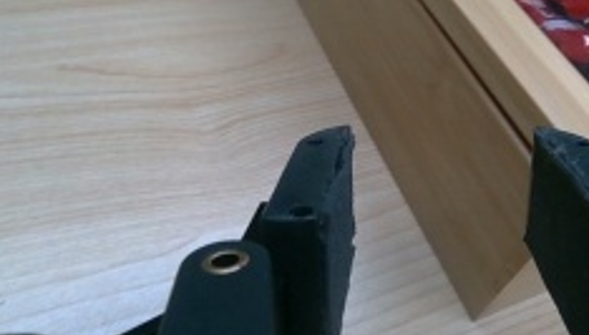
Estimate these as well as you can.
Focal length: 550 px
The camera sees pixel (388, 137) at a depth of 22.9cm.
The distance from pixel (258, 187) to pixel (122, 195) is 4.9cm.
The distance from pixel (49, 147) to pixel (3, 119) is 2.2cm.
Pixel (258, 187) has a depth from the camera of 22.3cm.
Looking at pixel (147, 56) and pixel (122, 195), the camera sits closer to pixel (122, 195).
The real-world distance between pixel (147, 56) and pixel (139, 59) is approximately 0.3cm.
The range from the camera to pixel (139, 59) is 25.6cm.
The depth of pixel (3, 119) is 22.8cm.
